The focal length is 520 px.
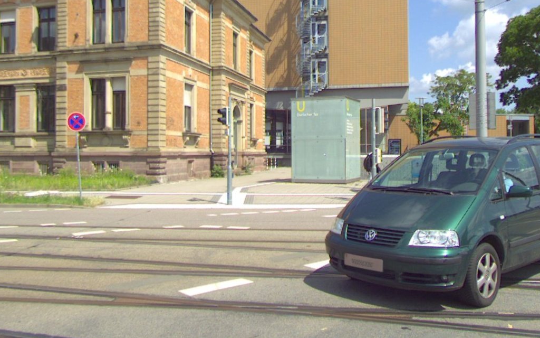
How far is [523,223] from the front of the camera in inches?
234

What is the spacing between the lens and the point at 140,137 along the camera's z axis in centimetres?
2557

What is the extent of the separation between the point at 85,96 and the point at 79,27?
3.50 metres

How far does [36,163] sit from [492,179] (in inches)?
1060

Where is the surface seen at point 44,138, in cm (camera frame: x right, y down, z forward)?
(-1232, -159, 2797)

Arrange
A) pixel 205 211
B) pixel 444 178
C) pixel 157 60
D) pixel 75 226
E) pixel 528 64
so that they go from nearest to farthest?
pixel 444 178 → pixel 75 226 → pixel 205 211 → pixel 157 60 → pixel 528 64

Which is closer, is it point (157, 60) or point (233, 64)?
point (157, 60)

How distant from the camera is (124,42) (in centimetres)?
2563

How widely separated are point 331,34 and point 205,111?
23827 millimetres

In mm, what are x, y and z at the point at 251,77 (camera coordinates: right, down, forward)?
(-1390, -6276, 37220)

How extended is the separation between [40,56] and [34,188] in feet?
30.5

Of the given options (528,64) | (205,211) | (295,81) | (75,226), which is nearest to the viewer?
(75,226)

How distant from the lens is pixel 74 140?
26527mm

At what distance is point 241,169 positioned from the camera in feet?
110

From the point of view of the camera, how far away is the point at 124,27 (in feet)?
84.1

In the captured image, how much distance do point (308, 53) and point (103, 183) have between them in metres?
33.5

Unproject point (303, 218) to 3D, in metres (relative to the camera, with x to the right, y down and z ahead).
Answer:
(0.80, 1.16, 13.04)

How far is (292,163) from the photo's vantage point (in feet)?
87.6

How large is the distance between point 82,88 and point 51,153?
3.65 metres

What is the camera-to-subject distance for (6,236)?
9660 mm

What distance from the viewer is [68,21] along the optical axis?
26506mm

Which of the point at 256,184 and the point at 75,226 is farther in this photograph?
the point at 256,184

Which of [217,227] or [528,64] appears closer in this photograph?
[217,227]
